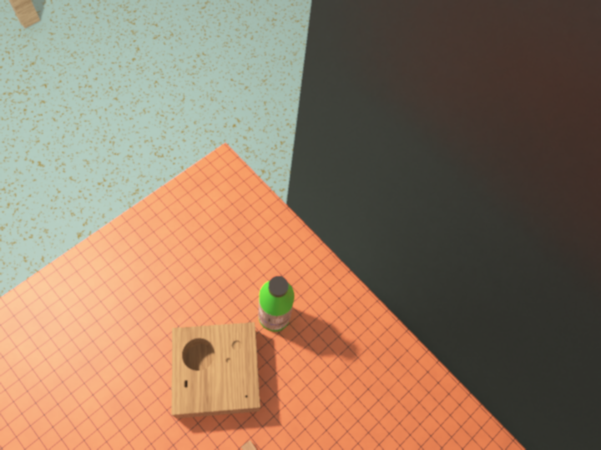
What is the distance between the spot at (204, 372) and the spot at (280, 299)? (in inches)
7

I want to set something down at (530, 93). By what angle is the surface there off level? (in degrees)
90

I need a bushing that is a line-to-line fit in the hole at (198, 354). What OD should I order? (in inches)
2

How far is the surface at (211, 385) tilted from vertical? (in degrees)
90

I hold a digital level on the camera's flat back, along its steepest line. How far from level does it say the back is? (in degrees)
25

